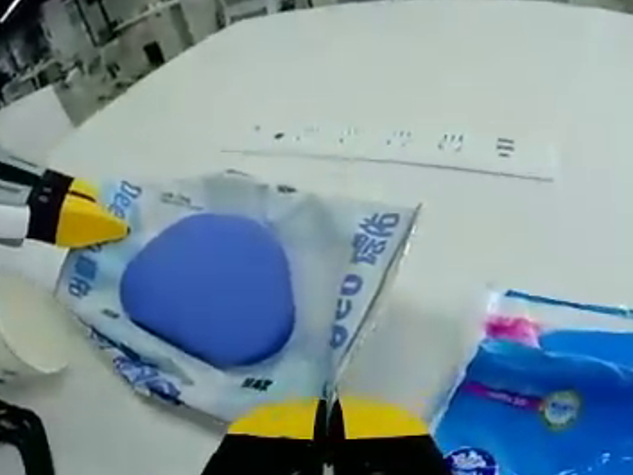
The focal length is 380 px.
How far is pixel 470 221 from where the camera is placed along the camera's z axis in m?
0.211

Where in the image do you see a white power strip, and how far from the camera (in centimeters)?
[397, 142], 28.6 centimeters

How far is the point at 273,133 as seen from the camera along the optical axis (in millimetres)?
348

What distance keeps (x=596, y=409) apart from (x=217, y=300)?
0.169 meters

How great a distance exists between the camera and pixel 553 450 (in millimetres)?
107

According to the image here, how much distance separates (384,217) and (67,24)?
5.871 meters

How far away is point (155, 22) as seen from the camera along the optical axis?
3423 mm

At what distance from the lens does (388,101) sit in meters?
0.340

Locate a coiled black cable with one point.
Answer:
(0, 468)

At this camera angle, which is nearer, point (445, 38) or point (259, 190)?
point (259, 190)

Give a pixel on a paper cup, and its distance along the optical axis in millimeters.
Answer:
[13, 328], 168 millimeters

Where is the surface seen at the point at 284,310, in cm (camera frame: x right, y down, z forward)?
(-1.3, 3.0, 15.0)

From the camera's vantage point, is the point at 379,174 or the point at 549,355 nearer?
the point at 549,355

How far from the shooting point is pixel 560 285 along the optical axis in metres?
0.164

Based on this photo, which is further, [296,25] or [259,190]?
[296,25]

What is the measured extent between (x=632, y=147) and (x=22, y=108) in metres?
2.247

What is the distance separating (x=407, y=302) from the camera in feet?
0.608

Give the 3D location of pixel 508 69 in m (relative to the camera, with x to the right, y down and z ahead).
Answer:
(0.208, -0.181, 0.342)

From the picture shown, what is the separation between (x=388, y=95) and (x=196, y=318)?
11.11 inches

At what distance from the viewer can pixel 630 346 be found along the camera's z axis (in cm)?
12.3

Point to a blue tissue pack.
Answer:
[598,409]
